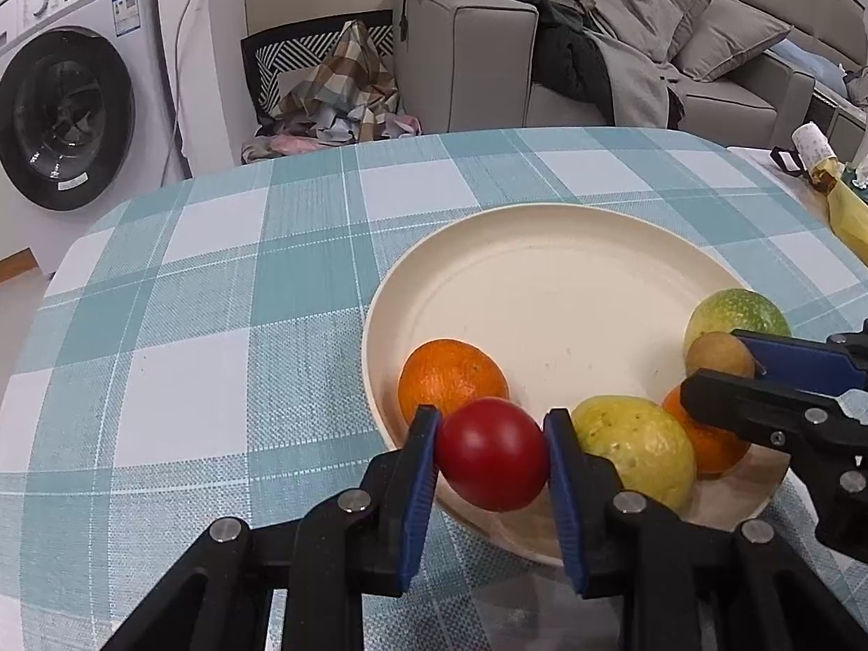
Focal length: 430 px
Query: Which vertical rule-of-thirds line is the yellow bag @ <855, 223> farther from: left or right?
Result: left
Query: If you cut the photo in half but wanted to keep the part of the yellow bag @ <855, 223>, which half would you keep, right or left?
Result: right
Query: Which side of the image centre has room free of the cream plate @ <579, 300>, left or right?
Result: left
